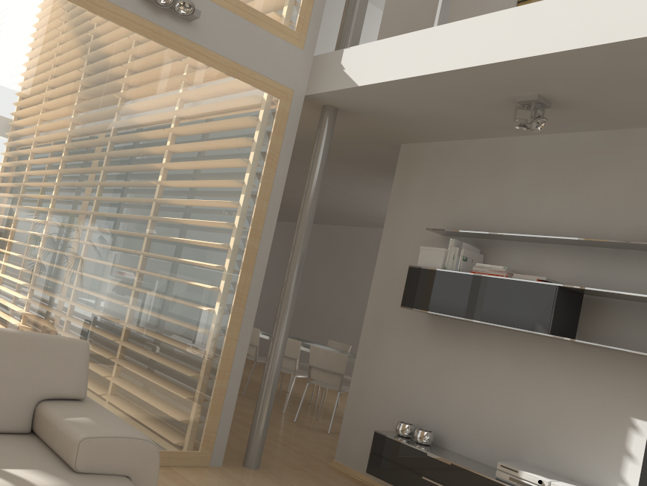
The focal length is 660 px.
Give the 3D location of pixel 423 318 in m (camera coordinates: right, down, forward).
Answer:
(0.75, 0.57, 4.95)

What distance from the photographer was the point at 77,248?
3859 millimetres

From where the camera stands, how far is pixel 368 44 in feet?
14.4

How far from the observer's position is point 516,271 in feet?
14.0

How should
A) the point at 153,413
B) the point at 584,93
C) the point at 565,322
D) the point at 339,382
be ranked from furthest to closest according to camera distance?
the point at 339,382 → the point at 153,413 → the point at 565,322 → the point at 584,93

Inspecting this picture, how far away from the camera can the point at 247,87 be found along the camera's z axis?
4.52m

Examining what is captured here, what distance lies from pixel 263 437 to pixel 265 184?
1801 millimetres

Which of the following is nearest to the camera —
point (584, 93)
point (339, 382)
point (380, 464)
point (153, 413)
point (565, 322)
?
point (584, 93)

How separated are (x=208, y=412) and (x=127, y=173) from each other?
5.54ft

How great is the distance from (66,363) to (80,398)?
0.17m

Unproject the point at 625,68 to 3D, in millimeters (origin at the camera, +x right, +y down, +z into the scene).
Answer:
(1490, -859, 3270)

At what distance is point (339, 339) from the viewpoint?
1118 centimetres

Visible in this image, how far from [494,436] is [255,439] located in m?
1.66

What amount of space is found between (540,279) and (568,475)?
1.16 metres

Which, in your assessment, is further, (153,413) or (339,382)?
(339,382)

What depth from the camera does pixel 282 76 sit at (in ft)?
15.4

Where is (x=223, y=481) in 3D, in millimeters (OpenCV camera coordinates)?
(-647, 1540, 4233)

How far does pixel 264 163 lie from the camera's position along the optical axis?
15.3ft

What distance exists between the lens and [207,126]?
14.3ft

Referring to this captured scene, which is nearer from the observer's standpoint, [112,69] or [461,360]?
[112,69]

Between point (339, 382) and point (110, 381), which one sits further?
point (339, 382)

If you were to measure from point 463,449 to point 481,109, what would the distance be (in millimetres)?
2263

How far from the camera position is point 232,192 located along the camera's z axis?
450 centimetres
